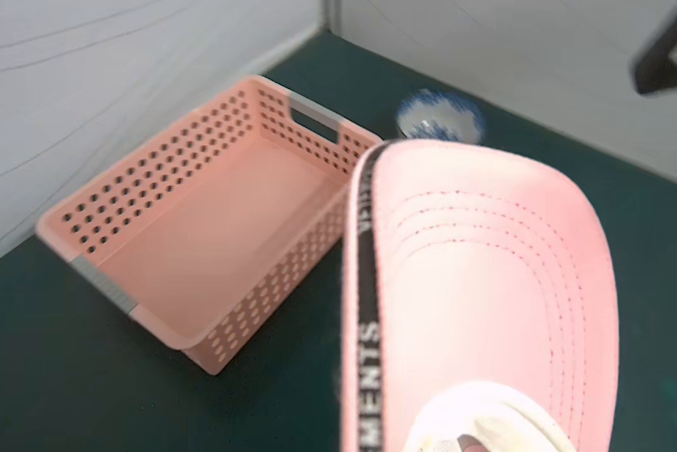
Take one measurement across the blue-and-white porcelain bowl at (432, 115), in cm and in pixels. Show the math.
True span ~ 11.5 cm
Edge pixels: (397, 111), (484, 120)
Apparent span = sqrt((484 - 397)**2 + (120 - 111)**2) = 87 px
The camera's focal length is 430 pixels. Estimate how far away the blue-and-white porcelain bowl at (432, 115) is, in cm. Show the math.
Depth = focal length * true span / apparent span = 430 * 11.5 / 87 = 56.8 cm
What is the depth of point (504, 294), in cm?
13.5
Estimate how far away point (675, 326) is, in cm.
45.9
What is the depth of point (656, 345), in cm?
44.5
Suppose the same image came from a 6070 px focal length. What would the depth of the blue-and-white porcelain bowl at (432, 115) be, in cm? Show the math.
Depth = focal length * true span / apparent span = 6070 * 11.5 / 87 = 802.4 cm
